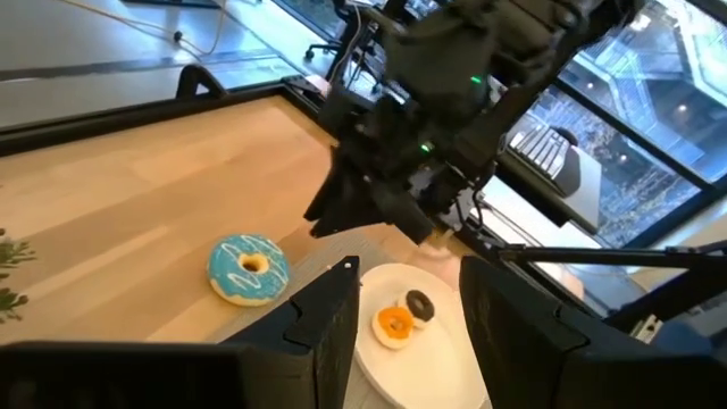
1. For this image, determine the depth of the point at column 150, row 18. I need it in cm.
248.2 centimetres.
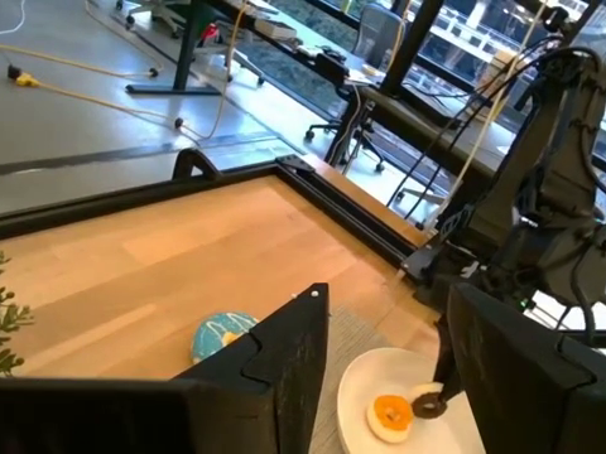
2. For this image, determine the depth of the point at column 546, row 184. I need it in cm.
41.0 centimetres.
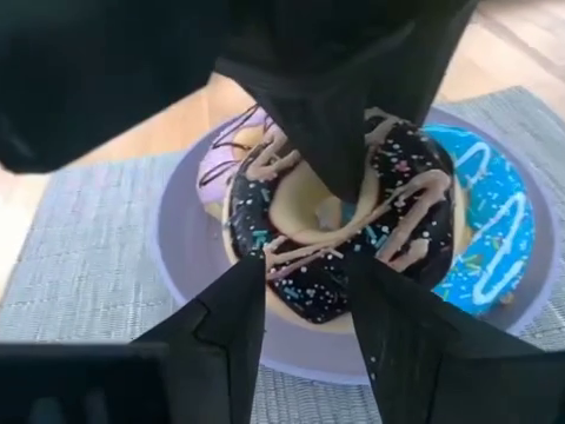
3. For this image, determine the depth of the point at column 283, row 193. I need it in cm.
13.7 centimetres.
